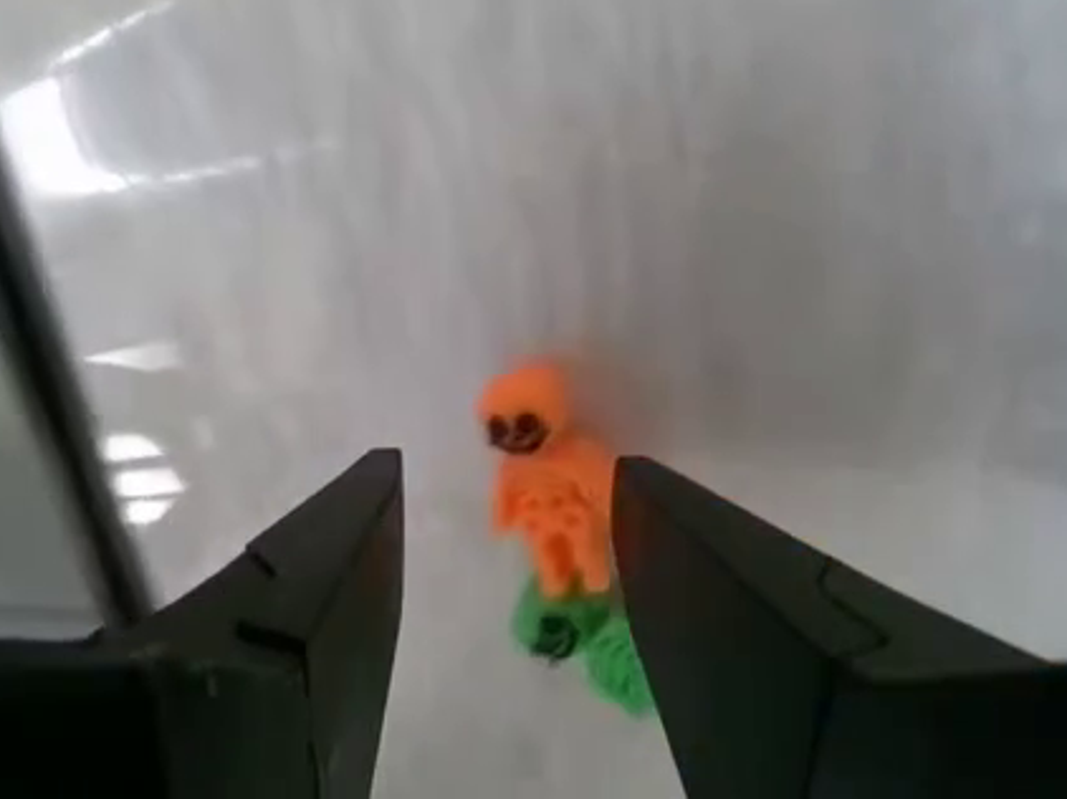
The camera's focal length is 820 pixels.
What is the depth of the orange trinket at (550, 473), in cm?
12.3
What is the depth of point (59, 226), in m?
0.141
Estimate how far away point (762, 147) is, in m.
0.101
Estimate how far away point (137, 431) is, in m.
0.149
